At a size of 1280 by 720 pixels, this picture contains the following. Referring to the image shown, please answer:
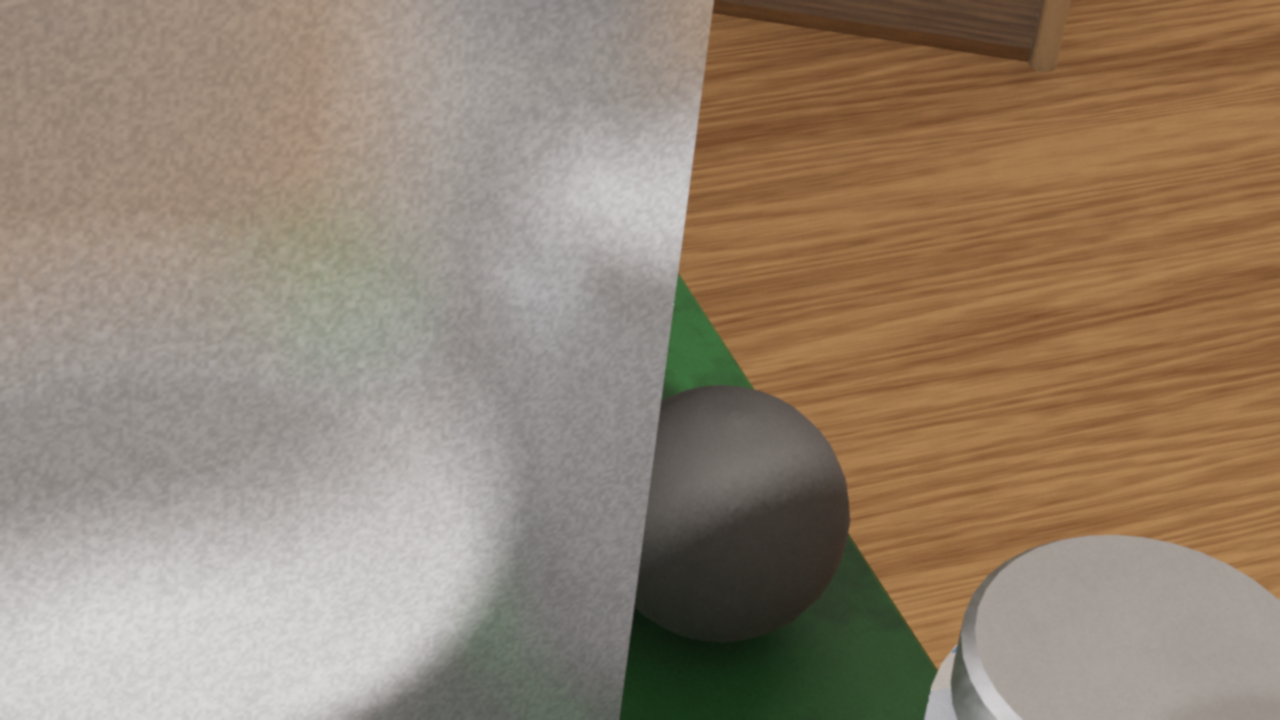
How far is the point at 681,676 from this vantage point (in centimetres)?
64.1

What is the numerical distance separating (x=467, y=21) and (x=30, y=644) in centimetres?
12.0

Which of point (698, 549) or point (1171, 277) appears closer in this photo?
point (698, 549)

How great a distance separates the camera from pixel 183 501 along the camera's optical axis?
1.522 ft

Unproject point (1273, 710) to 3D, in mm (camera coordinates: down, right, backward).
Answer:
(57, 103, -488)

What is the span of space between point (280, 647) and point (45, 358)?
0.083 metres

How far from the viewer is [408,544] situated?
497 mm

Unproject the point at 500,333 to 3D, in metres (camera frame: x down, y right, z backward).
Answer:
(-0.004, -0.022, -0.478)

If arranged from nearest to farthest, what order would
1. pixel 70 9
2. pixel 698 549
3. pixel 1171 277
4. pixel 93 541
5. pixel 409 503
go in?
1. pixel 70 9
2. pixel 93 541
3. pixel 409 503
4. pixel 698 549
5. pixel 1171 277

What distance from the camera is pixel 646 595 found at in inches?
24.68

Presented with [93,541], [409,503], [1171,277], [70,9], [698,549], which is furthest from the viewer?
[1171,277]

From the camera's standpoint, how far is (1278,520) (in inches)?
71.23

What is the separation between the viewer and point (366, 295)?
0.458m

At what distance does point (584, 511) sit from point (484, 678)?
3.7 centimetres

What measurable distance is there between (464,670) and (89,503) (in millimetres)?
93

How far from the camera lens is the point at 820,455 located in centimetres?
62.8

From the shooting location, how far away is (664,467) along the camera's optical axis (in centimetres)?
61.9

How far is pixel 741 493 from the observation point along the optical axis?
615 millimetres

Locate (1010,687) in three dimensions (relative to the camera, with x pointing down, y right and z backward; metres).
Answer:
(0.053, 0.060, -0.486)

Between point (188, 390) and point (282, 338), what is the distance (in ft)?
0.053

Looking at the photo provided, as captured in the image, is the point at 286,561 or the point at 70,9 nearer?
the point at 70,9

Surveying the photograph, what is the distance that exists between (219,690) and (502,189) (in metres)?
0.100
